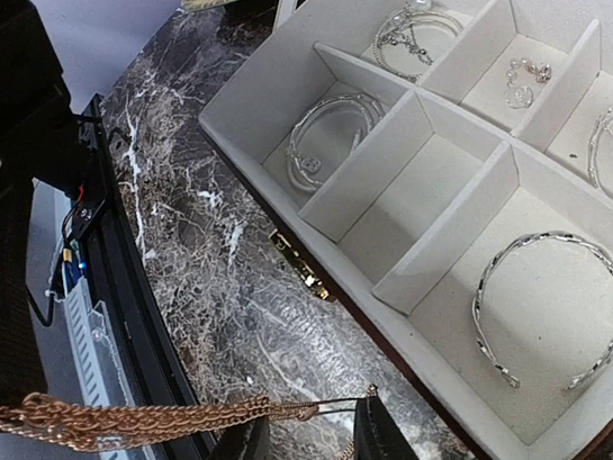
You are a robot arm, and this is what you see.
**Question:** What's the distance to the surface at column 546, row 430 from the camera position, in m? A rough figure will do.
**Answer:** 0.11 m

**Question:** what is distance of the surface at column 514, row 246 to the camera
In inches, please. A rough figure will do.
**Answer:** 6 in

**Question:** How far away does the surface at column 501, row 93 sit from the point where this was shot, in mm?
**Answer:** 173 mm

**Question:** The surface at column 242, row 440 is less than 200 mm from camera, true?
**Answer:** Yes

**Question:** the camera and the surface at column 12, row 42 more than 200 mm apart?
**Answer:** No

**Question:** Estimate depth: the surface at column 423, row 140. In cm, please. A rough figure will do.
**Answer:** 19 cm

